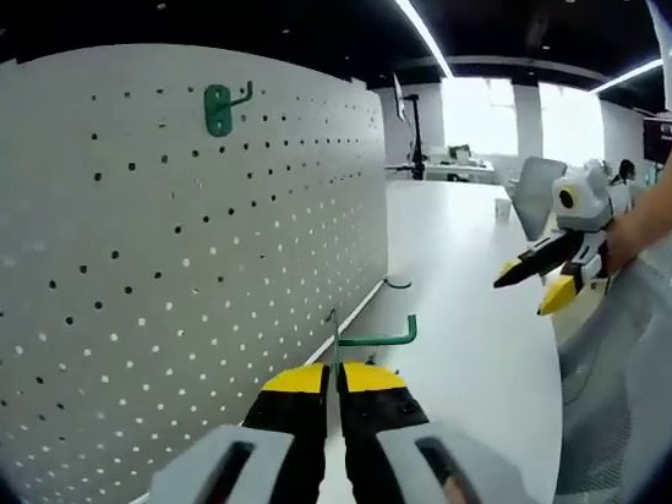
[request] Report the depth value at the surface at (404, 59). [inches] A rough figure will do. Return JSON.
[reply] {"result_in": 148}
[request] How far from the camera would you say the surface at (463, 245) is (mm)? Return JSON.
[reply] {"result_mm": 674}
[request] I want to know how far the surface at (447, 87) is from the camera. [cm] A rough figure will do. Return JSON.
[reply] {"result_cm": 433}
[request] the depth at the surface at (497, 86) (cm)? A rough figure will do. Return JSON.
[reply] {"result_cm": 381}
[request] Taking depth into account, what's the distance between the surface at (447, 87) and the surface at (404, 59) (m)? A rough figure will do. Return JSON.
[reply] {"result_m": 1.23}
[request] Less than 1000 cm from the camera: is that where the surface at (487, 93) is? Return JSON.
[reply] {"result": true}
